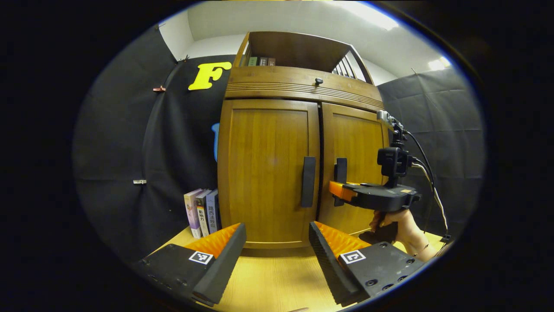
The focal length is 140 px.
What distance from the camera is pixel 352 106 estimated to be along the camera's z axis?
0.38 m

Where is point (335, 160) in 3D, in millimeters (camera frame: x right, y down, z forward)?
(175, 6, 381)

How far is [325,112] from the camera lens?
0.38 metres

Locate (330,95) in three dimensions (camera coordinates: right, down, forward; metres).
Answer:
(0.175, -0.231, 0.379)

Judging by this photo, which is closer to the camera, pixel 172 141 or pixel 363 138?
pixel 363 138

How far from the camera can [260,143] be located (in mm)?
371

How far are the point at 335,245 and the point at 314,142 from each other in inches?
12.89

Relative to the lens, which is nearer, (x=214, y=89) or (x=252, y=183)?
(x=252, y=183)

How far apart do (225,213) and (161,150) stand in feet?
2.33

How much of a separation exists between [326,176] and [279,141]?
0.572ft

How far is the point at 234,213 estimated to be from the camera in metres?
0.37

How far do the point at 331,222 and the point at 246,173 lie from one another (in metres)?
0.33

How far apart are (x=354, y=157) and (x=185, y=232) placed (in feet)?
2.66

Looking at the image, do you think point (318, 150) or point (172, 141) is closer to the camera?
point (318, 150)

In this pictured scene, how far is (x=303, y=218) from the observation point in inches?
15.19

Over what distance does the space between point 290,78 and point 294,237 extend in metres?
0.59

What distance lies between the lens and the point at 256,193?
371mm

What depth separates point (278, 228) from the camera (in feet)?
1.27

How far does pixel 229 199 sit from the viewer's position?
14.14 inches

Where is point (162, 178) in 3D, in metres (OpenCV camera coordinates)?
(-0.737, 0.150, 0.666)

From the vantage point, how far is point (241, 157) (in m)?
0.36
